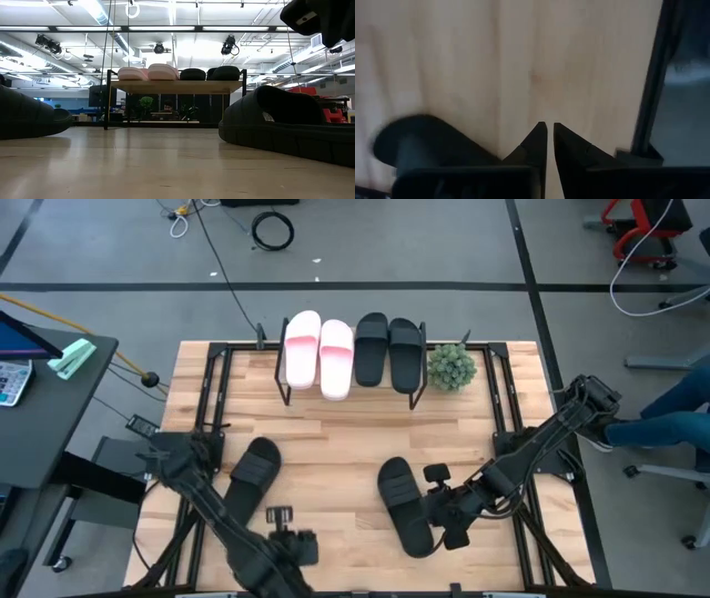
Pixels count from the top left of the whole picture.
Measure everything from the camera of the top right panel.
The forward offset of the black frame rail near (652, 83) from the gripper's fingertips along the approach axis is 12.9cm.
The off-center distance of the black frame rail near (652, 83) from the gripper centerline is 14.3cm right.
